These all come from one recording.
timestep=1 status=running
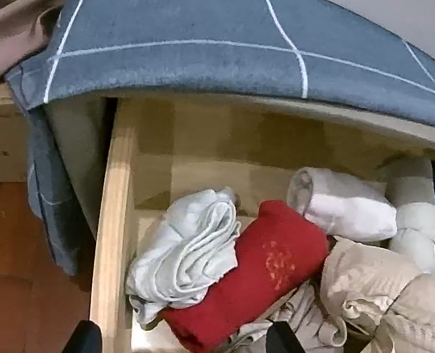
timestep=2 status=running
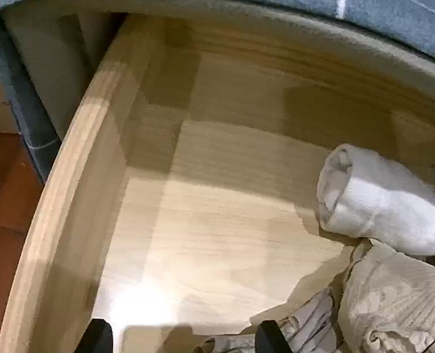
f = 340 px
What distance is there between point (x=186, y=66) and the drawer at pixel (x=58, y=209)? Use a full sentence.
From point (x=186, y=66) to the drawer at pixel (x=58, y=209) it is 184 mm.
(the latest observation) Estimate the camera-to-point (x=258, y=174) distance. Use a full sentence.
Measured from the camera, point (x=258, y=174) is 240 mm away.
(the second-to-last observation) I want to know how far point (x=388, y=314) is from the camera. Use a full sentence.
The camera sees point (x=388, y=314) at a depth of 188 mm.
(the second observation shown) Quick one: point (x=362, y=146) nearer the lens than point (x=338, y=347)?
Nope
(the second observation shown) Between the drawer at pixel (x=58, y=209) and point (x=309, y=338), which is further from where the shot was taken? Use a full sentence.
Comparing the drawer at pixel (x=58, y=209) and point (x=309, y=338), the more distant object is point (x=309, y=338).
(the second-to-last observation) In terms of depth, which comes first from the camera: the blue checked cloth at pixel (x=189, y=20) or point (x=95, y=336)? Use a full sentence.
Comparing the blue checked cloth at pixel (x=189, y=20) and point (x=95, y=336), the smaller distance from the camera belongs to point (x=95, y=336).
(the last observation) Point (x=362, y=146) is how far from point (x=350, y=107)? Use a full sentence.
The vector from point (x=350, y=107) to point (x=362, y=146) has a length of 41 mm.
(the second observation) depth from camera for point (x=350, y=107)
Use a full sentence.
The distance from the camera to point (x=350, y=107) is 286 mm.
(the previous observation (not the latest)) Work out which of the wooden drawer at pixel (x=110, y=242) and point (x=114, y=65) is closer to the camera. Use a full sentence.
Between point (x=114, y=65) and the wooden drawer at pixel (x=110, y=242), the nearer to the camera turns out to be point (x=114, y=65).
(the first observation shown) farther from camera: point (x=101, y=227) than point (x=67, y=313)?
Nope
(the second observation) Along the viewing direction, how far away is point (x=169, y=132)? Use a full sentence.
The camera sees point (x=169, y=132) at a depth of 245 mm.
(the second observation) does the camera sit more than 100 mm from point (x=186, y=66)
Yep
